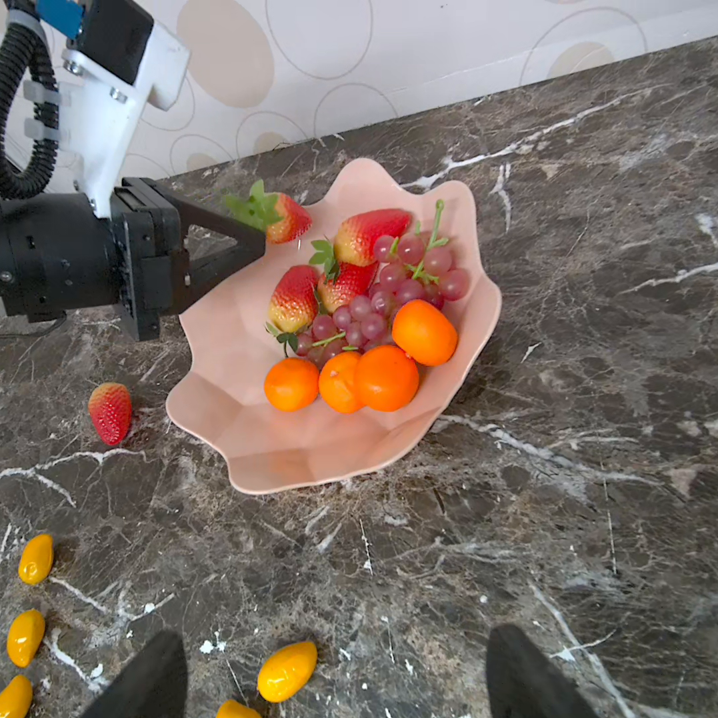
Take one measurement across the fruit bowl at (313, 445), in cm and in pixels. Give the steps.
Real span ≈ 22.8 cm
Opposite edges: (218, 451), (475, 219)
Apparent span = √((475 − 218)² + (451 − 219)²) = 346 px
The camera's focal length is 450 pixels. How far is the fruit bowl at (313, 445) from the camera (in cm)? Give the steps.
Depth = focal length × real span / apparent span = 450 × 22.8 / 346 = 29.7 cm
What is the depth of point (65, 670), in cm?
35.6
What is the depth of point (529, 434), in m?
0.287
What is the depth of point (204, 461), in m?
0.386
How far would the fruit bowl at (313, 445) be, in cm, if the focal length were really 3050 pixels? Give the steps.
Depth = focal length × real span / apparent span = 3050 × 22.8 / 346 = 201.0 cm
